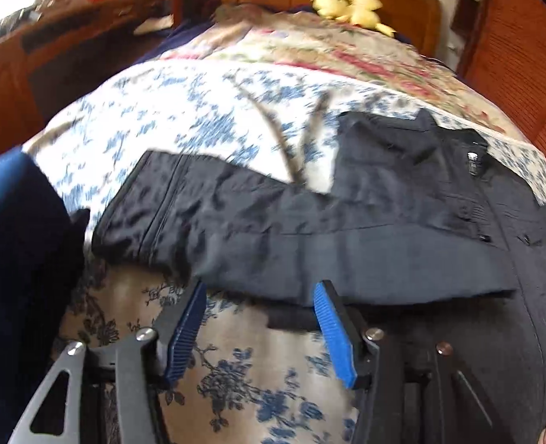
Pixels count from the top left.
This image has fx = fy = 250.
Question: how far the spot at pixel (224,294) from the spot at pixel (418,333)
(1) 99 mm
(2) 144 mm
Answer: 2

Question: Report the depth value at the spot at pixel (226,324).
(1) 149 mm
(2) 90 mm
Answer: 1

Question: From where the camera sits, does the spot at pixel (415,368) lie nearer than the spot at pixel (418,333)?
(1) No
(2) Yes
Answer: 2

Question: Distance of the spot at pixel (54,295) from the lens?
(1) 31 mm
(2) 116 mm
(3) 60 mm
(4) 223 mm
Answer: 2

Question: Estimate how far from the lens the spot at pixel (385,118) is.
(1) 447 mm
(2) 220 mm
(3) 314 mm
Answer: 3

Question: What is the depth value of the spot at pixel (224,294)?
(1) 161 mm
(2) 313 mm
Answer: 1

